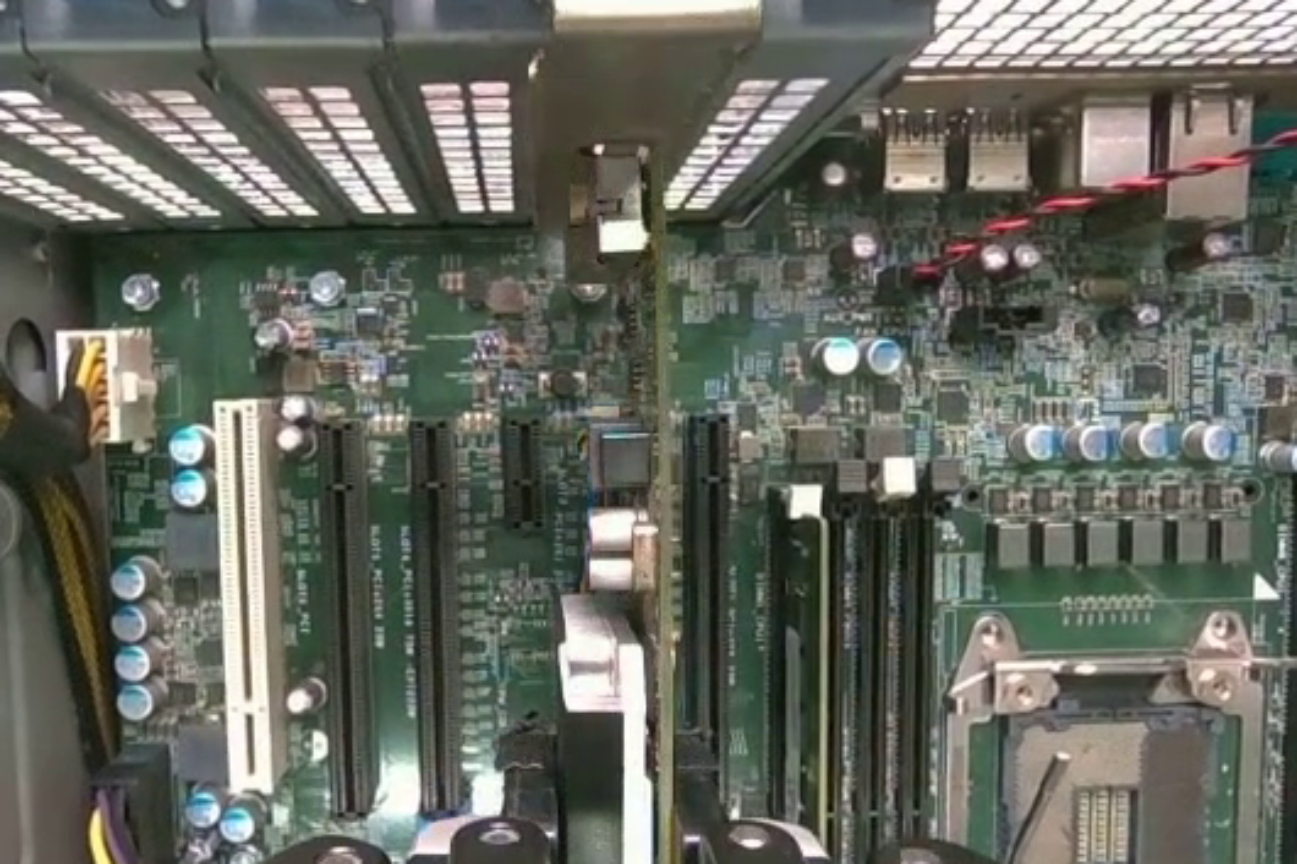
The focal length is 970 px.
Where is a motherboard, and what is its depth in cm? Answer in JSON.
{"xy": [984, 490], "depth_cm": 22.3}
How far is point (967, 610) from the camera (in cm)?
22.5
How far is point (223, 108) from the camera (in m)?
0.13
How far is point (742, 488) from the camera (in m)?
0.22
